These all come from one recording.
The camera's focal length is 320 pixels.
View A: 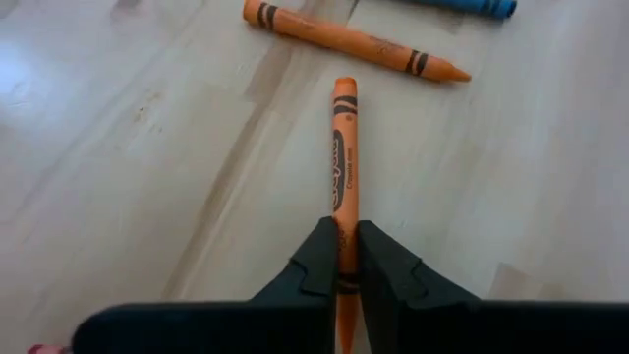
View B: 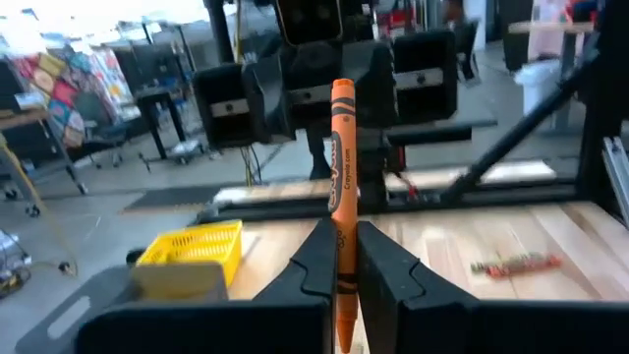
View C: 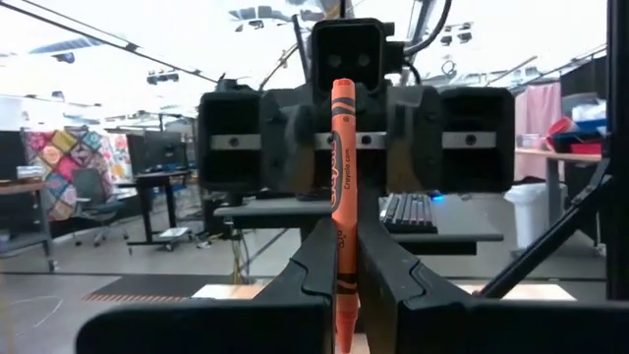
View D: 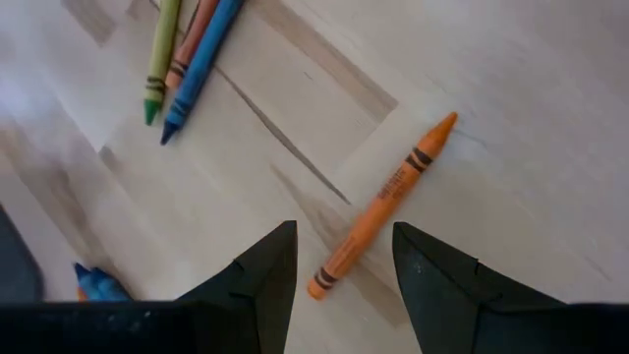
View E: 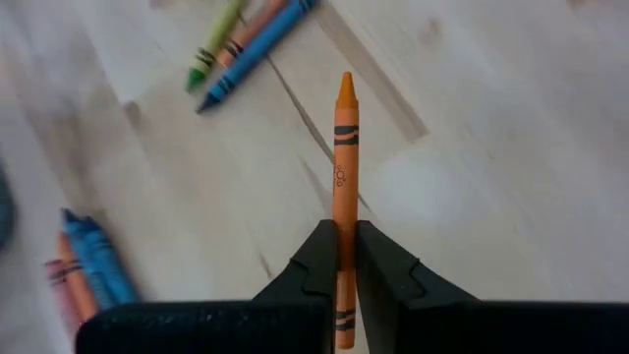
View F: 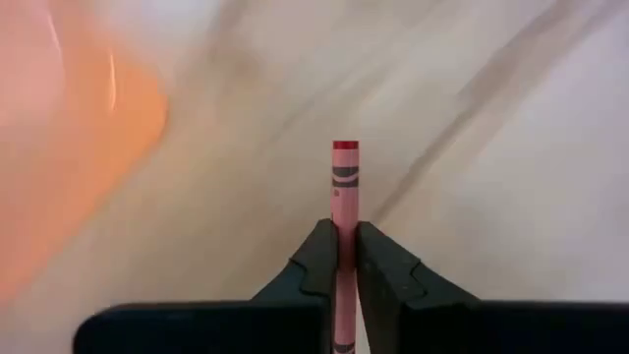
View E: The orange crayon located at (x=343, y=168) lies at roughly 98 millimetres from the camera.
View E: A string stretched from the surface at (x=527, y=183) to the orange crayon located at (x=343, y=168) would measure 91 millimetres.
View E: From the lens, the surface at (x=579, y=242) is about 128 millimetres away.
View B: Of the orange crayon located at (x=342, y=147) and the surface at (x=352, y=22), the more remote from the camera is the surface at (x=352, y=22).
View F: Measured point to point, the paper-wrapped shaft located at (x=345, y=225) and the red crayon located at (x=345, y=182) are 13 millimetres apart.
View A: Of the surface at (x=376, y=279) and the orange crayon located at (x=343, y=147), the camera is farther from the orange crayon located at (x=343, y=147).
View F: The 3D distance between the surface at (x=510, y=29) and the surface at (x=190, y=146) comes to 152 millimetres.
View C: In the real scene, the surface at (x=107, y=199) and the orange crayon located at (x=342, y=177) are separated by 5586 millimetres, point to point.
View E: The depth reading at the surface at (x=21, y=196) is 184 millimetres.
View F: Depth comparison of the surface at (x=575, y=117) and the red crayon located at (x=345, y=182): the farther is the surface at (x=575, y=117).
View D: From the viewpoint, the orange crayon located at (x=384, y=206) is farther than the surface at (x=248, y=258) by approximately 49 millimetres.
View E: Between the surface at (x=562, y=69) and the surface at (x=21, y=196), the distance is 292 millimetres.
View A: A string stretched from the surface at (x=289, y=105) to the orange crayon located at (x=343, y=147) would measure 25 millimetres.
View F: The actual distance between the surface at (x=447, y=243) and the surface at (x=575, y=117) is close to 76 millimetres.
